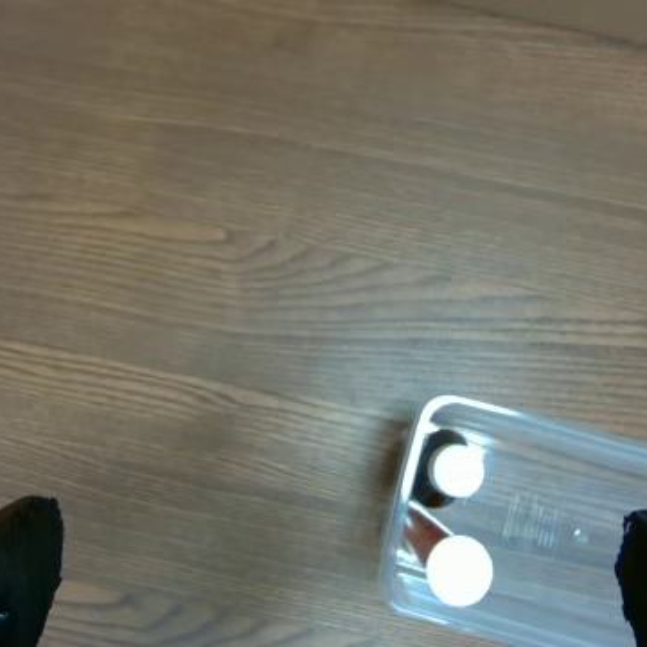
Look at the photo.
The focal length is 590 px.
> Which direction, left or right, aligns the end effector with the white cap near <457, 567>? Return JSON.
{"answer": "right"}
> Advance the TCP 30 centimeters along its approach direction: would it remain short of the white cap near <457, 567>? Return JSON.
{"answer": false}
